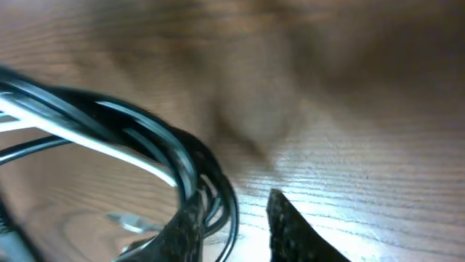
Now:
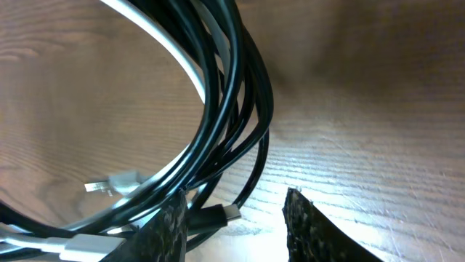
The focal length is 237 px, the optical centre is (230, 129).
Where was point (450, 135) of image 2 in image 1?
[374, 146]
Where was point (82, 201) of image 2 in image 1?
[67, 223]
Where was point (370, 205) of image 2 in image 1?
[319, 209]
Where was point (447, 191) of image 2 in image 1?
[377, 193]
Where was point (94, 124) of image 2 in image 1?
[78, 148]
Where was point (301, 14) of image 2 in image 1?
[254, 48]
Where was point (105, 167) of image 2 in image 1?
[89, 188]
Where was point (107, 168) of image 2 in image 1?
[91, 189]
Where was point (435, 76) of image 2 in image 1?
[360, 98]
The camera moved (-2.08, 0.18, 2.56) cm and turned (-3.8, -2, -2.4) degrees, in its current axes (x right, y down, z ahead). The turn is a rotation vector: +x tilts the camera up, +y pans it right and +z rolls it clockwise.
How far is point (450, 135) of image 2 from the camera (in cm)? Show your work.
Match in image 1: (374, 146)
Lens distortion: small
Without the rotation = (374, 146) rotated by (3.8, 2, 2.4) degrees = (385, 137)
Disparity in x = 385 - 450 = -65 px
Pixels from centre = 385 - 230 = 155 px
Depth = (focal length · move right - pixels from centre · move ahead) / disparity = (237 · (-2.08) - 155 · 2.56) / (-65) = (-492.96 - 396.8) / (-65) = -889.76 / (-65) = 13.7 cm
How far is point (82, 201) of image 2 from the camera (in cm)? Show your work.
Match in image 1: (67, 223)
Lens distortion: small
Without the rotation = (67, 223) rotated by (3.8, 2, 2.4) degrees = (79, 197)
Disparity in y = 197 - 201 = -4 px, too small to triangulate
Depth by eye ≈ 32.0 cm
